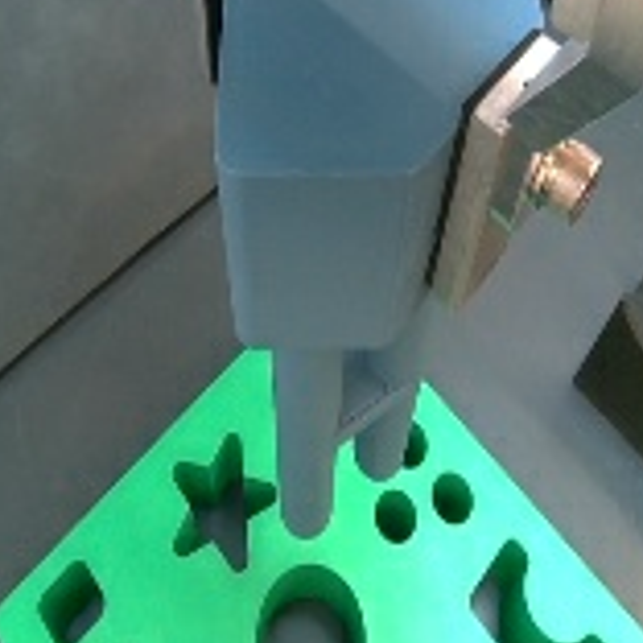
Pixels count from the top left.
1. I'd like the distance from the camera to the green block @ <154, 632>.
about 31.1 cm
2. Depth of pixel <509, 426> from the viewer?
about 41.8 cm
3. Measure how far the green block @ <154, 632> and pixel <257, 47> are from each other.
about 24.6 cm
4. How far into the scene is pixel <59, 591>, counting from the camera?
about 32.8 cm
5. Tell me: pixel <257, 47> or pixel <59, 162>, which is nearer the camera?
pixel <257, 47>
